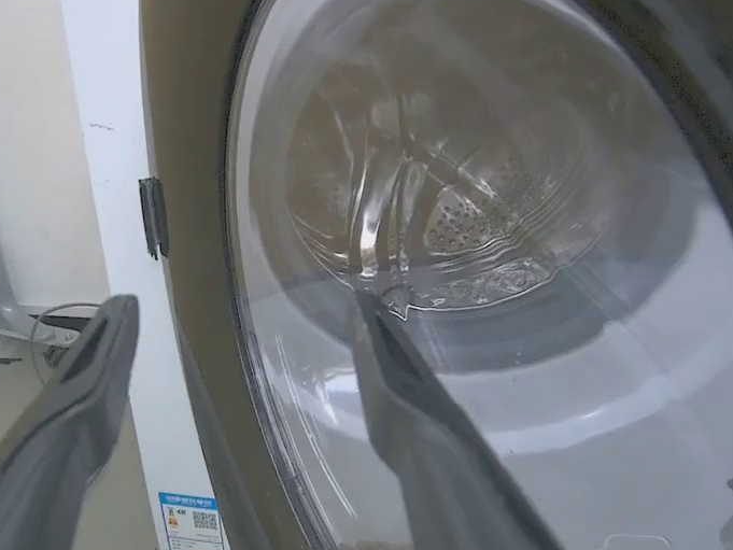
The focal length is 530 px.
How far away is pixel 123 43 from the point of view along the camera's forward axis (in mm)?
348

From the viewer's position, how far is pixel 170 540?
1.881 feet

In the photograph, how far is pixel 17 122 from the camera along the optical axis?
2.844ft

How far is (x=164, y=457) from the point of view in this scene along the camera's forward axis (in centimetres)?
51.7

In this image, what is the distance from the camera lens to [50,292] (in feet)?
3.334

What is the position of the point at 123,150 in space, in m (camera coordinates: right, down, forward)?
(-0.188, -0.098, 0.380)

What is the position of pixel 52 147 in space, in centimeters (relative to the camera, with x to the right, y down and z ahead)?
(-58.8, -24.2, 89.1)

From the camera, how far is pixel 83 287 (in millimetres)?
1015

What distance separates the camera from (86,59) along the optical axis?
0.351m

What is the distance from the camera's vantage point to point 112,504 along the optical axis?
0.684 meters

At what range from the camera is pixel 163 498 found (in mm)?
544
